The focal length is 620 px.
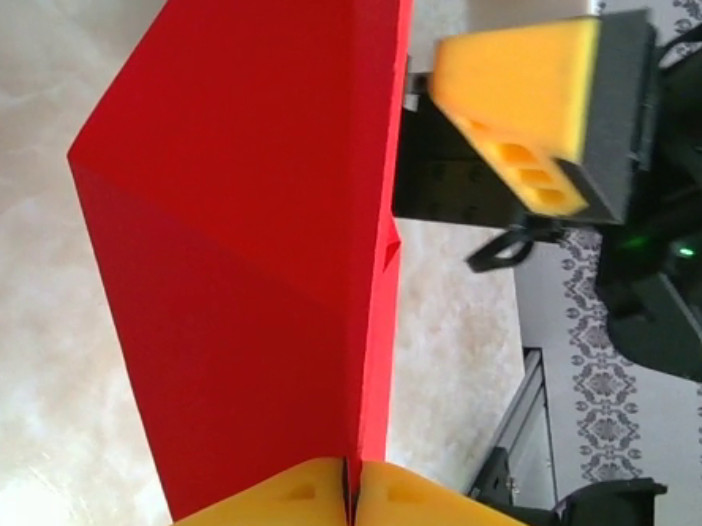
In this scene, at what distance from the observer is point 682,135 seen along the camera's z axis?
0.653 ft

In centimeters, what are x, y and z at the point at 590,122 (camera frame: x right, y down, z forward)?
(5.8, -3.4, 15.2)

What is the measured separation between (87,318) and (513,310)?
531mm

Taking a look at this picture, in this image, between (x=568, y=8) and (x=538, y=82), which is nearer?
(x=538, y=82)

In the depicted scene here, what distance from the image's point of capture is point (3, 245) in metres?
0.172

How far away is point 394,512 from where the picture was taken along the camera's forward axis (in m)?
0.074

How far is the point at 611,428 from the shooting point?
74.5 centimetres

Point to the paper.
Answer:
(247, 199)

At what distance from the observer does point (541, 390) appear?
757 mm

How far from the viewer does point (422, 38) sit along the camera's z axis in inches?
18.48

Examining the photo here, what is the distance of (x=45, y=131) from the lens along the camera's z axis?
0.607 feet

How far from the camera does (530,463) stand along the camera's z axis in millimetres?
670

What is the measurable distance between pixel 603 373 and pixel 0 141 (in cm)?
70.6

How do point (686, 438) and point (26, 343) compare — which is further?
point (686, 438)

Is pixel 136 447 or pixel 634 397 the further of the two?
pixel 634 397

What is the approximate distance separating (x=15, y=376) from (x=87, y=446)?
0.113ft

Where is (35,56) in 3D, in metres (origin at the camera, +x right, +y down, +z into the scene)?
(-0.094, -0.062, 0.184)

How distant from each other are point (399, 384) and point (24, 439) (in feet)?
0.847
